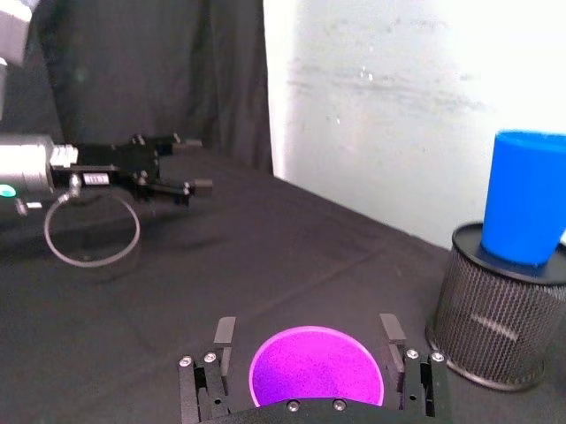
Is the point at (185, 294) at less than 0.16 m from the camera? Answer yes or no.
No
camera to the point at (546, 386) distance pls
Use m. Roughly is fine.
0.26 m
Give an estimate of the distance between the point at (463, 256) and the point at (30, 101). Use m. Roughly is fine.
0.82 m
